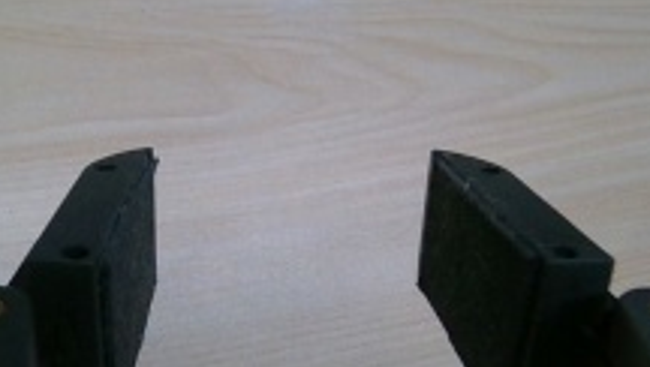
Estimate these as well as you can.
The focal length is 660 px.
Checking: how far is pixel (404,52) from my camera right now, in millimetres? Roughly is fine. Digits only.
238
Checking: how far is pixel (612,85) from my camera right now, in millimetres? Roughly is fine. Digits only.
263
Checking: how far is pixel (40,1) from my camera right now, in millimetres? Roughly is fine. Digits only.
200
